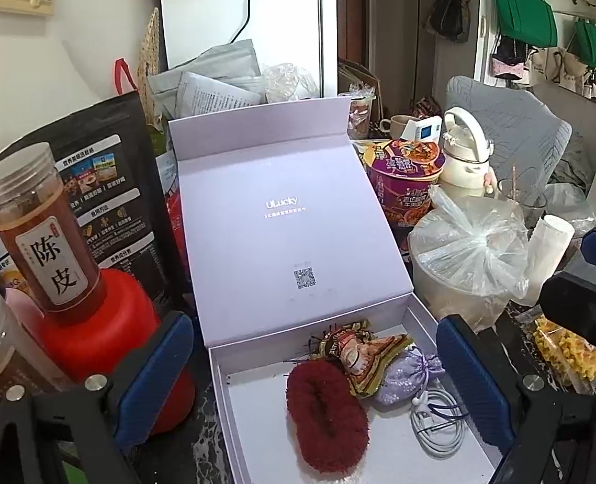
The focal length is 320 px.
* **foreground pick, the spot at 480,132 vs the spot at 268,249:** The spot at 268,249.
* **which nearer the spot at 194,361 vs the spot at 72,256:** The spot at 72,256.
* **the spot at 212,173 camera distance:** 36.1 cm.
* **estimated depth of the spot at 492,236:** 31.7 cm.
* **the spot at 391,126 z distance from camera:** 74.2 cm.
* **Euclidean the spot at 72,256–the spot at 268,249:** 19.6 cm.
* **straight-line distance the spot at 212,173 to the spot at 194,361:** 21.9 cm.
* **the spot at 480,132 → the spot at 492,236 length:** 18.5 cm.
